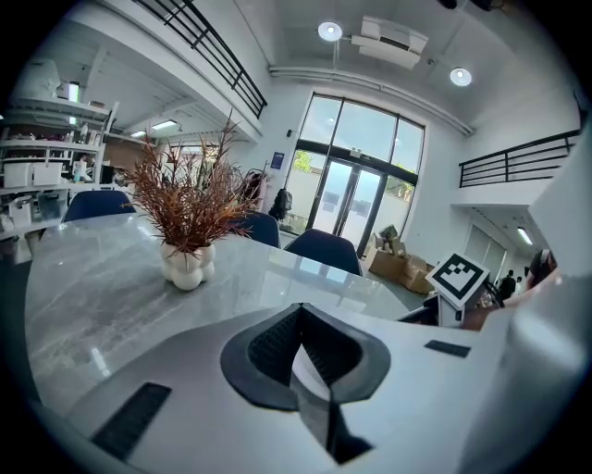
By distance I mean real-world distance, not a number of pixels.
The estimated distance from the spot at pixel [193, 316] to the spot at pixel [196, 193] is 0.190 m.
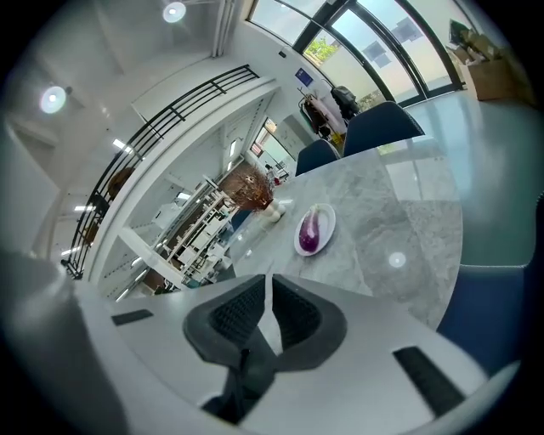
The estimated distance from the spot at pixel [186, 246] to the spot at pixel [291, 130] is 4.222 m.
